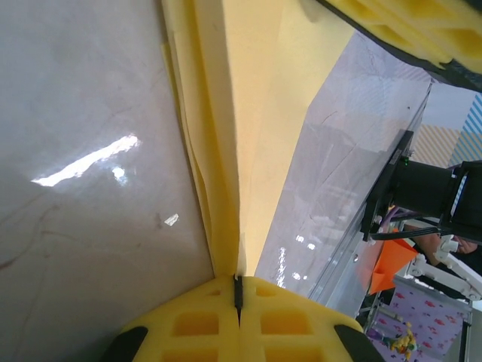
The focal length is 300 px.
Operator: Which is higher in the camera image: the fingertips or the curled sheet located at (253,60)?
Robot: the curled sheet located at (253,60)
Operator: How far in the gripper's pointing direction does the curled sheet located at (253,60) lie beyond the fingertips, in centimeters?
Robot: 0.7 cm
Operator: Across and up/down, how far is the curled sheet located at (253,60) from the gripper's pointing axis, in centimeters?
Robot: 0.3 cm to the right, then 6.7 cm up
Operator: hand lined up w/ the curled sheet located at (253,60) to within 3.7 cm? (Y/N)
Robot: N
